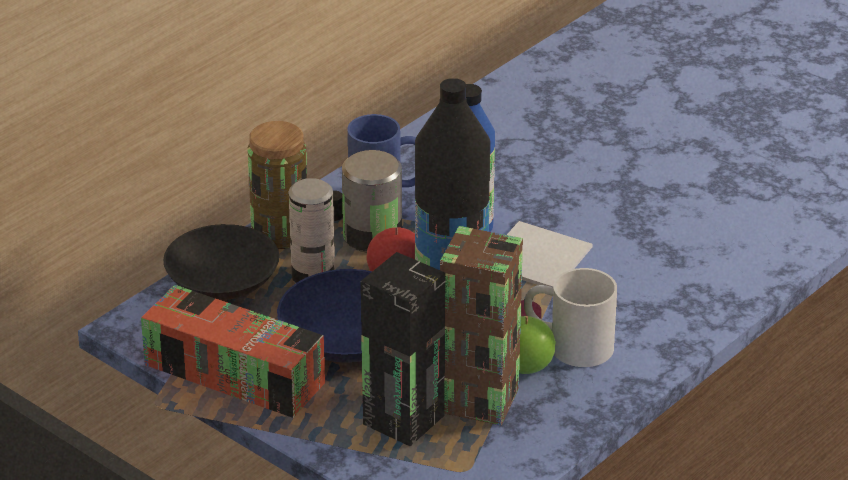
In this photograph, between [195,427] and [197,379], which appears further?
[195,427]

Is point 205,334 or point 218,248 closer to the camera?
point 205,334

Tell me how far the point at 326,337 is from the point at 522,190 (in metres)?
0.396

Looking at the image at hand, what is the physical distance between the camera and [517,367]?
2984 mm

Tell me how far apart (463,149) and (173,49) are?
2.139 ft

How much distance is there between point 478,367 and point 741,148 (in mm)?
668

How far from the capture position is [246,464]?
4009mm

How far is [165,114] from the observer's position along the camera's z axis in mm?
3524

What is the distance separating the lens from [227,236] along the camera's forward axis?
3217mm

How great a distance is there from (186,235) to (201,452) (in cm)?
77.6

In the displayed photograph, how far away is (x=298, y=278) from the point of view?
3.163 metres

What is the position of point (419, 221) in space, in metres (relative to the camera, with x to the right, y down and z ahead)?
(-0.005, -0.022, 3.054)

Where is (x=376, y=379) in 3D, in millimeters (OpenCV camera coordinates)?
(-53, 156, 2907)

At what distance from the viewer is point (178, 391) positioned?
9.877 ft

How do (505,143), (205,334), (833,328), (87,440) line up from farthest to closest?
1. (833,328)
2. (505,143)
3. (205,334)
4. (87,440)

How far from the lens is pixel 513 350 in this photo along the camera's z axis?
9.667 ft

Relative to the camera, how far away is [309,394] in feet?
9.816
